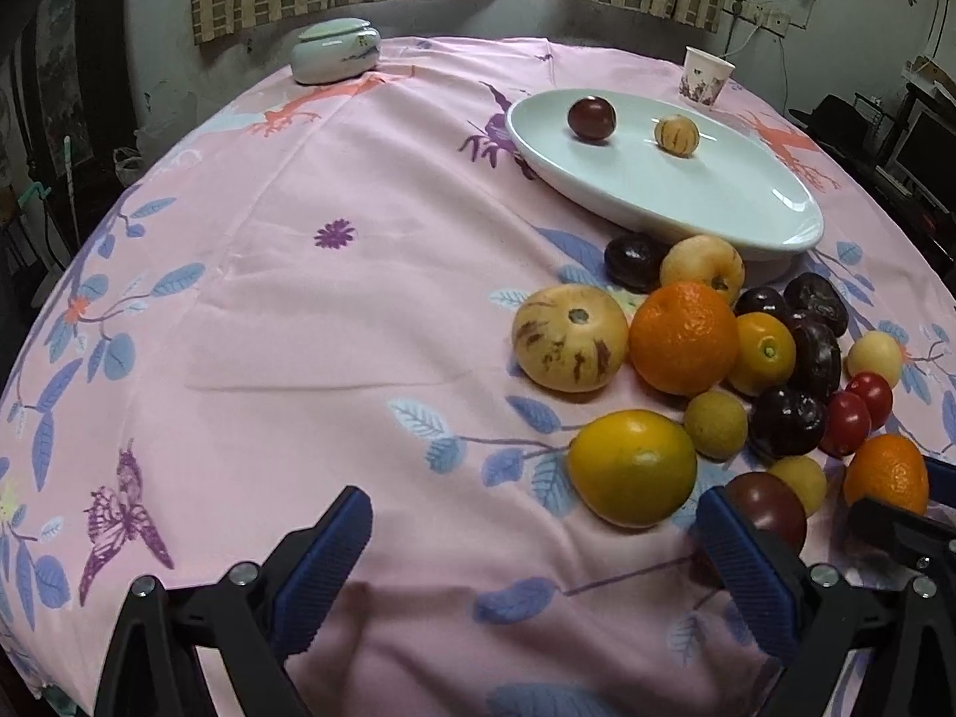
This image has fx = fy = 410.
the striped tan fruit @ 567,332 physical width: 4.3cm.
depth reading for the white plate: 29.1cm.
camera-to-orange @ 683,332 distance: 14.4cm.
